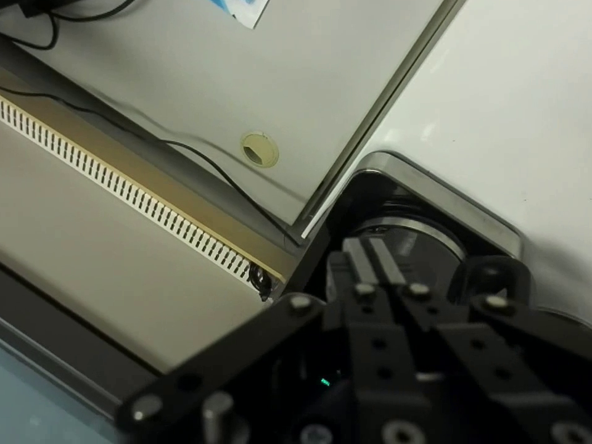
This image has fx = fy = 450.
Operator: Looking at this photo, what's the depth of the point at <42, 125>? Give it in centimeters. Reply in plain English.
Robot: Roughly 76.0 cm from the viewpoint.
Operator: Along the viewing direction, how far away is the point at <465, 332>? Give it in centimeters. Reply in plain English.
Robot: Maybe 10.4 cm.
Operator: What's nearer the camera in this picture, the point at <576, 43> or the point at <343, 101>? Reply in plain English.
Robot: The point at <576, 43> is closer.
